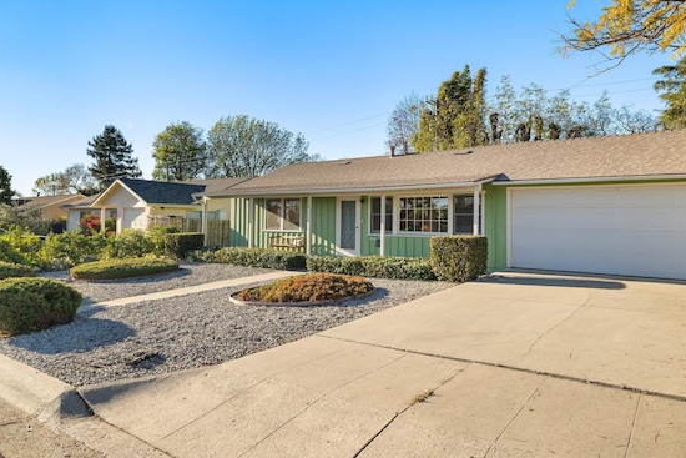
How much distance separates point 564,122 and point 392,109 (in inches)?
504

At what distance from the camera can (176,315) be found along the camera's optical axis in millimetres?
7313

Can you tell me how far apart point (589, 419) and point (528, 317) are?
11.2 ft

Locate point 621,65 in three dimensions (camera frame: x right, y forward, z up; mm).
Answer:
(3253, 4781, 1907)

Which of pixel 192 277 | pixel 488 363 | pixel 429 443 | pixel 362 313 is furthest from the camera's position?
pixel 192 277

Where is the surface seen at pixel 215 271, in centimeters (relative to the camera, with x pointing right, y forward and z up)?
(-377, 1300, -124)

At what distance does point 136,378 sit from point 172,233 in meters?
13.1

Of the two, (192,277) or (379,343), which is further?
(192,277)

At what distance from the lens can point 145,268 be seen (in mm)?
12137

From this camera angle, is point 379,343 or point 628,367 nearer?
point 628,367

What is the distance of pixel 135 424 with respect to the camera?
3.65m

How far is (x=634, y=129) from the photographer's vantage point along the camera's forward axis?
89.8 feet

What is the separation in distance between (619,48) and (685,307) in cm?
460

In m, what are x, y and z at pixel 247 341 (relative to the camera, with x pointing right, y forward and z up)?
(-1.22, 5.66, -1.44)

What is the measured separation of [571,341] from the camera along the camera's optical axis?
5.09 metres

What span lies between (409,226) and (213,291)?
6.32 metres

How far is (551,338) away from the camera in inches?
206

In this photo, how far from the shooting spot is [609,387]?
3674 millimetres

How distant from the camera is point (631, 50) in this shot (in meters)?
4.64

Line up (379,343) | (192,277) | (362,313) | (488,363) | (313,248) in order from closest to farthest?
(488,363) < (379,343) < (362,313) < (192,277) < (313,248)

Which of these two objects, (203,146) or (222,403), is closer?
(222,403)

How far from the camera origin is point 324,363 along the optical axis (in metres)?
4.65

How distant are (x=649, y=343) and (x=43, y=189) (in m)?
74.7
